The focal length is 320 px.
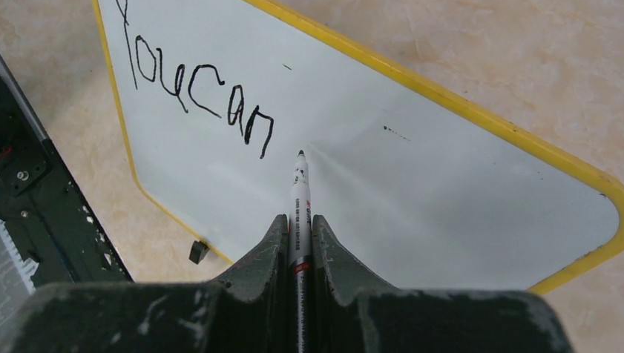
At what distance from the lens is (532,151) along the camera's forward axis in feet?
0.46

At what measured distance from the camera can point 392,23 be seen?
38.8 cm

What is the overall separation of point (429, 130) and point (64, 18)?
23.21 inches

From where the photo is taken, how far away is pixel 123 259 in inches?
16.30

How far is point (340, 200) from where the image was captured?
0.702 ft

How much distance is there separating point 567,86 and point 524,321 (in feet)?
1.37

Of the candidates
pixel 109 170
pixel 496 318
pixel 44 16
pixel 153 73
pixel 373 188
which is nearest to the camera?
pixel 496 318

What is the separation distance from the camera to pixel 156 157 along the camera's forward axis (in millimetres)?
317

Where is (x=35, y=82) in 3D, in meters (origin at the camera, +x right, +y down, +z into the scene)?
(-0.419, -0.142, 0.480)

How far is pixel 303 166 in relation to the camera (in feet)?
0.60

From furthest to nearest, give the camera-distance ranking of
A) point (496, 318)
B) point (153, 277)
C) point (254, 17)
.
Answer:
1. point (153, 277)
2. point (254, 17)
3. point (496, 318)

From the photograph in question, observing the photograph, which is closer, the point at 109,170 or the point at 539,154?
the point at 539,154

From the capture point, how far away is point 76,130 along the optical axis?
455mm

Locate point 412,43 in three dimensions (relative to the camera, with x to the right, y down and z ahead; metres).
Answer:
(0.120, -0.159, 0.380)

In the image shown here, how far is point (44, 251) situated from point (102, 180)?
124 mm

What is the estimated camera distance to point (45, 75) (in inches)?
18.85

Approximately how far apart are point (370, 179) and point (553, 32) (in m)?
0.33

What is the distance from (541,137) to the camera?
0.34 metres

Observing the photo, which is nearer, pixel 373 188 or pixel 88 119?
pixel 373 188

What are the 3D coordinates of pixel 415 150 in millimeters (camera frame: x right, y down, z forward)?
(54, -13, 167)

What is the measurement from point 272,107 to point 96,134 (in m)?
0.37

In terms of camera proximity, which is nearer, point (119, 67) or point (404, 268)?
point (404, 268)

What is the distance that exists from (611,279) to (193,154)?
41.8 cm
